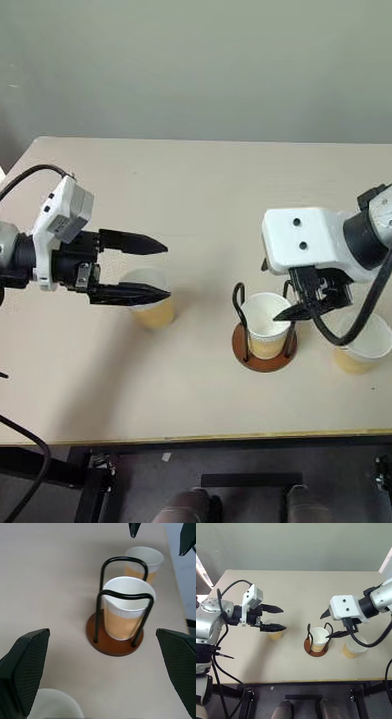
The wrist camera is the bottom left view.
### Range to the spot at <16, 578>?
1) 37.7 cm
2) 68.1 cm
1

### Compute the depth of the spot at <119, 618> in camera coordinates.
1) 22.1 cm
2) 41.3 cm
1

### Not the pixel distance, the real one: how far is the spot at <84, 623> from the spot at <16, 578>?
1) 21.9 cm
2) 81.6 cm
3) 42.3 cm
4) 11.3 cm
1

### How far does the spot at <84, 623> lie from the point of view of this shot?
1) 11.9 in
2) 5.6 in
1

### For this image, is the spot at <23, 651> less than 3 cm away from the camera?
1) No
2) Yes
1

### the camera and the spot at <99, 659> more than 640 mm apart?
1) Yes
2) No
2

